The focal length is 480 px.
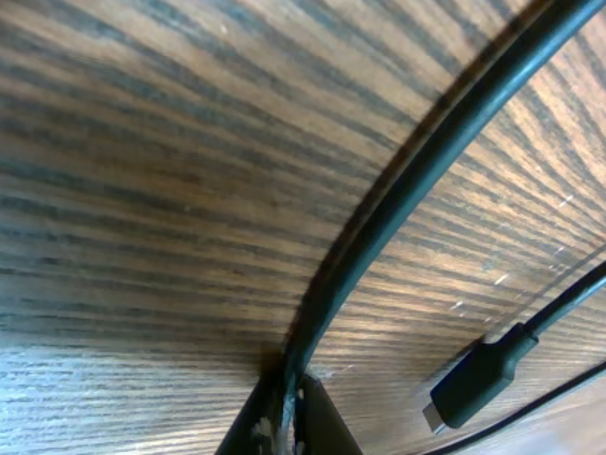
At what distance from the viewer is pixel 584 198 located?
0.300ft

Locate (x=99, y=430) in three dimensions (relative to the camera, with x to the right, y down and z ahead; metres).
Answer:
(-0.036, 0.036, 0.084)

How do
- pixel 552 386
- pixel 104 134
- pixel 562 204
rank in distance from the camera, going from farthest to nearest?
pixel 552 386, pixel 562 204, pixel 104 134

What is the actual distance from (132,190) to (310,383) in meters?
0.051

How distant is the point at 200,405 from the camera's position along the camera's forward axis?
3.64 inches

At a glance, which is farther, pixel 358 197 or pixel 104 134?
pixel 358 197

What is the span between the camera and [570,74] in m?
0.063

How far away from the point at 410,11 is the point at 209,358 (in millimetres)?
61

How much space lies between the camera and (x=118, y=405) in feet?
0.263

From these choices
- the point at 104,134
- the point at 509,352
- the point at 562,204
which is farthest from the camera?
the point at 509,352

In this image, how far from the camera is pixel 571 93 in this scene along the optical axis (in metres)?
0.066

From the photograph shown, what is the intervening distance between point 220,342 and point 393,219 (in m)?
0.035

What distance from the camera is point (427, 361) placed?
125mm

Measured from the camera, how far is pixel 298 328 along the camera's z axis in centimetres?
8.3

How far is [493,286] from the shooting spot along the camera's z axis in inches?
4.17

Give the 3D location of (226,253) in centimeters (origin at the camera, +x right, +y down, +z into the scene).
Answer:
(-1.0, 0.3, 6.2)

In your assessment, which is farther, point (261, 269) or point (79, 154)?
point (261, 269)

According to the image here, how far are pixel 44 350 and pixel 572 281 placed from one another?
0.393 feet

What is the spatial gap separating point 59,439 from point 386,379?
7.6cm

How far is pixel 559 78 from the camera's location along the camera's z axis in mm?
63

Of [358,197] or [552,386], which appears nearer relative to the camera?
[358,197]

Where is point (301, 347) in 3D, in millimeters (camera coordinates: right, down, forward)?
(0, 21, 84)

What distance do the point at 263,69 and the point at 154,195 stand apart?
1.8cm
